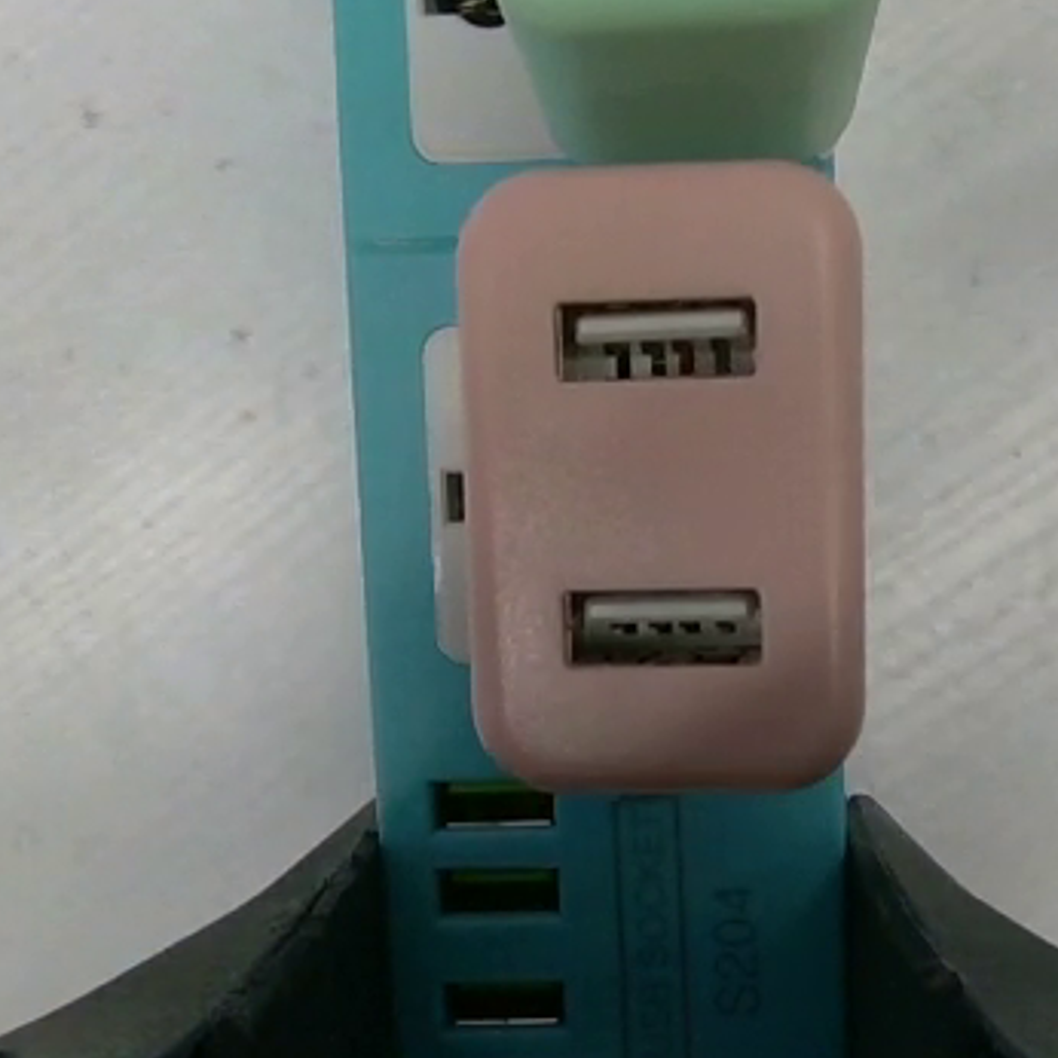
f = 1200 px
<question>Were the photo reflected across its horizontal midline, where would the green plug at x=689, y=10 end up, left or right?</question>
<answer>right</answer>
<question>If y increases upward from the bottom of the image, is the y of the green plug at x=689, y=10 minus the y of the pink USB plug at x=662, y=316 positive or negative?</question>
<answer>positive</answer>
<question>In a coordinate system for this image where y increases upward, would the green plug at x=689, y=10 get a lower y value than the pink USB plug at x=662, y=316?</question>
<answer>no</answer>
